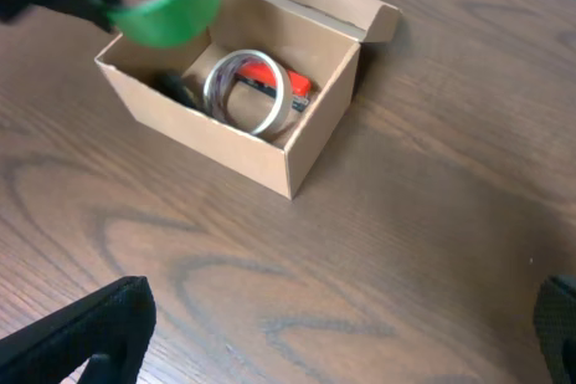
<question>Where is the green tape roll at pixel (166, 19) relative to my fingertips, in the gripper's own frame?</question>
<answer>12.1 centimeters to the left, 4.4 centimeters up and 21.5 centimeters forward</answer>
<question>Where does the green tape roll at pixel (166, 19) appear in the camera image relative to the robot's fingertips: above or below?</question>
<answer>above</answer>
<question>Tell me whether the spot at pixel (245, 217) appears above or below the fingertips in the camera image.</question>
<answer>above</answer>
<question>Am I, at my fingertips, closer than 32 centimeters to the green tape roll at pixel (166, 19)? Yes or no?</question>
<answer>yes</answer>
